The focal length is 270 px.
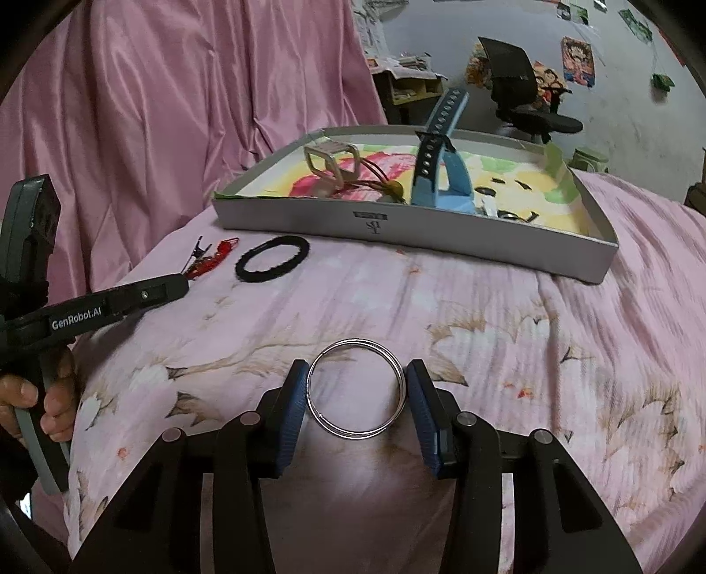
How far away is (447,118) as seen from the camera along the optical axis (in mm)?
145

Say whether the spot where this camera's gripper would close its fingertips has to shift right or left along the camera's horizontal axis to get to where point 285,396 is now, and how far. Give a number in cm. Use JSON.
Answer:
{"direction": "left", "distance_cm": 2.6}

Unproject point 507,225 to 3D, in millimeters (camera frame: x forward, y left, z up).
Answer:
(141, -91, 43)

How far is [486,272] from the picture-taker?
0.16 metres

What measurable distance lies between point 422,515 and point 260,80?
100.2cm

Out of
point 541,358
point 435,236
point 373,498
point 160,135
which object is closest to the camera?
point 373,498

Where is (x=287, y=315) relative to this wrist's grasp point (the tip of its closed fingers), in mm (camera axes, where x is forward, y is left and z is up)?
(13, 38, 27)

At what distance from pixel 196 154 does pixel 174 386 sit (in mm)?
501

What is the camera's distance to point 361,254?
0.595ft

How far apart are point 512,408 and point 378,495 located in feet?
0.22

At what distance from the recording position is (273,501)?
7.6cm

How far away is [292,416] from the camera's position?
0.09 m

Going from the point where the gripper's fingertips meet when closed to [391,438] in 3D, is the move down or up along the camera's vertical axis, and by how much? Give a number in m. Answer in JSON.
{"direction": "down", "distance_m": 0.020}

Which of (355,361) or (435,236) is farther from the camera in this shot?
(435,236)

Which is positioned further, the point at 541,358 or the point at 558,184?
the point at 558,184

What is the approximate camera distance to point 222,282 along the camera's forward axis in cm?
17.2

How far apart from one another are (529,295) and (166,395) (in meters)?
0.20

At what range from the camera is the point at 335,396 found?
0.11m

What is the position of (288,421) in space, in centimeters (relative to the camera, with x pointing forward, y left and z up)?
(8.0, 2.2, -4.0)

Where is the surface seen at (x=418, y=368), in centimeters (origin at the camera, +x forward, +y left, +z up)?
(10.7, -2.6, -2.9)

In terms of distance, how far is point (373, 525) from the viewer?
72 millimetres

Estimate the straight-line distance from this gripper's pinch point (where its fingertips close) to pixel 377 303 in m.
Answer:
0.04

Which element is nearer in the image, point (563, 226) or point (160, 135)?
point (563, 226)

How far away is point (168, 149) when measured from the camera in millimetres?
334

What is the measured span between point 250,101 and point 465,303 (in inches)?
35.59

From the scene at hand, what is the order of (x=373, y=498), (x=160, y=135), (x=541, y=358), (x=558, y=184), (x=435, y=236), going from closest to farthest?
(x=373, y=498), (x=541, y=358), (x=435, y=236), (x=558, y=184), (x=160, y=135)

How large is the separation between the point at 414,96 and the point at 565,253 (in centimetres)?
128.8
